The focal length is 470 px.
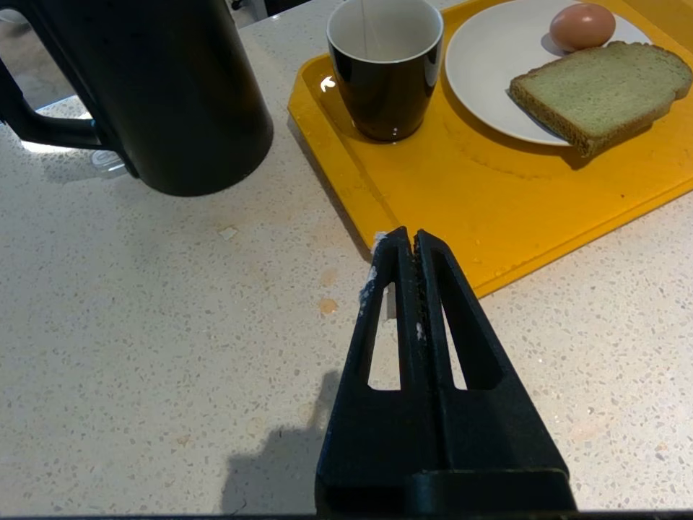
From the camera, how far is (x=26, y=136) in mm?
378

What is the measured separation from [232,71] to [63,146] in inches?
6.24

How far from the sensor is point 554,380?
319 millimetres

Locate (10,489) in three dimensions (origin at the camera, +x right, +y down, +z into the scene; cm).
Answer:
(-22.6, 15.5, 32.2)

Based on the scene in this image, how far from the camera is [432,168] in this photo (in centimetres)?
41.9

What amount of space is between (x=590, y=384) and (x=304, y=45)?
0.43 metres

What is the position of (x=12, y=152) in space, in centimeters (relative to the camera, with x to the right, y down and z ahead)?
(-33.5, -10.8, 48.3)

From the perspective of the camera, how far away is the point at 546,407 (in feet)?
1.02

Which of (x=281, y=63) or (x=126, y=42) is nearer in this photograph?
(x=126, y=42)

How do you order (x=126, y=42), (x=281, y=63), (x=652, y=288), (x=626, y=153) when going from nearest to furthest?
(x=126, y=42)
(x=652, y=288)
(x=626, y=153)
(x=281, y=63)

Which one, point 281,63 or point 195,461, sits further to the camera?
point 281,63

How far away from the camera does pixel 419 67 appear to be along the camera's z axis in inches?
14.12

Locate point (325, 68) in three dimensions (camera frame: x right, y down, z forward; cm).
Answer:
(-2.0, -19.5, 47.7)

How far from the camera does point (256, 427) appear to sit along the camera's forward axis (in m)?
0.32

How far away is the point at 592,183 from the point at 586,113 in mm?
59

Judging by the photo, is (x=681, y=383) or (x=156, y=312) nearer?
(x=681, y=383)

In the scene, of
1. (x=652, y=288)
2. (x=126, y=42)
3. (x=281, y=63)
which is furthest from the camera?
(x=281, y=63)

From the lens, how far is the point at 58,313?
386mm

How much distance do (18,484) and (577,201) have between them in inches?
18.54

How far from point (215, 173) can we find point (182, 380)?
0.18 meters

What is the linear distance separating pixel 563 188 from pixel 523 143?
5.9cm

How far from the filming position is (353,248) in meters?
0.39

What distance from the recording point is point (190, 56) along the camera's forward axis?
32.7cm
